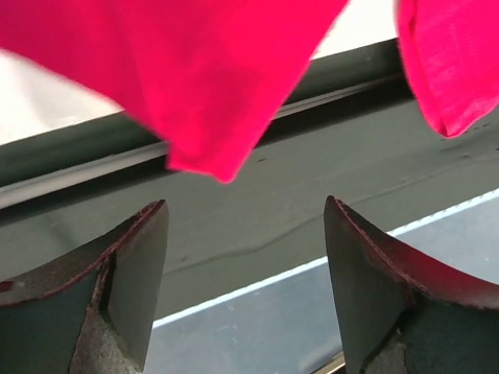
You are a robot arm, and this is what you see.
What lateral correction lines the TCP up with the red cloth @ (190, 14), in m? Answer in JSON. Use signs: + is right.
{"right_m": -0.016}
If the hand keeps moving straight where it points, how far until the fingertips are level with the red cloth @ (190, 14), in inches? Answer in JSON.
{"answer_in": 1.2}
